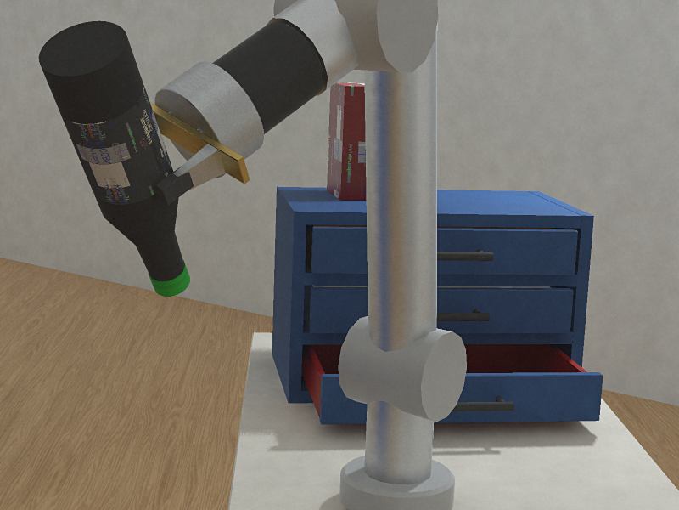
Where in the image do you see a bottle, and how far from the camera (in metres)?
(117, 141), 0.793 metres

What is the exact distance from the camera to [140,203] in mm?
834

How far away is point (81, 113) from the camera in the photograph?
774mm

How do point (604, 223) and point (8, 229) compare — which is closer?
point (604, 223)

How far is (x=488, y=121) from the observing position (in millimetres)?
4183

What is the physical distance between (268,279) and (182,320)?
40.1 centimetres

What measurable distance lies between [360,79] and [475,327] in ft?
9.911

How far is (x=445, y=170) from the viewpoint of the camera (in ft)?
14.157

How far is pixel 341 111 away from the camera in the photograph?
1617 millimetres

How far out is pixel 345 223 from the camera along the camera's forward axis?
152.4 centimetres

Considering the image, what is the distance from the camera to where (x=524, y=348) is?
67.09 inches

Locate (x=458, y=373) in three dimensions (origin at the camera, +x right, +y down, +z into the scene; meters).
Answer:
(0.124, 0.123, 1.210)

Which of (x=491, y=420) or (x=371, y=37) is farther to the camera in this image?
(x=491, y=420)

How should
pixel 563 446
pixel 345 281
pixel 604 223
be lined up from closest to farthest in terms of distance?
pixel 563 446 < pixel 345 281 < pixel 604 223

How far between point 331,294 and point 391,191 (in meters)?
0.418

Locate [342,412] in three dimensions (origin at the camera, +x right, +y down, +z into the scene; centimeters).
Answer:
(0.4, 19.2, 142.6)

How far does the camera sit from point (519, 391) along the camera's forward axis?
1455 millimetres

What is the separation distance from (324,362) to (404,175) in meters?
0.593
